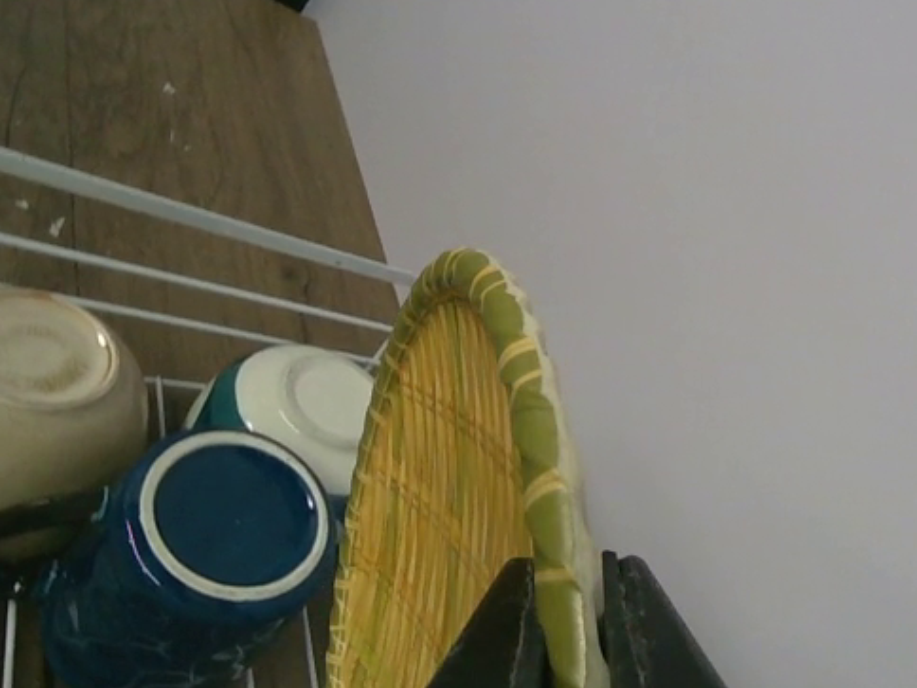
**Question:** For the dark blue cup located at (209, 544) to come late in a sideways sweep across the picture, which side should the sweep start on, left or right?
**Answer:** right

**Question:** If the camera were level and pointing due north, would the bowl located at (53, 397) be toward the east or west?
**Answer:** west

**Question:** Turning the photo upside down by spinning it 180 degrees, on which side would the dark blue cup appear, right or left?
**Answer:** right

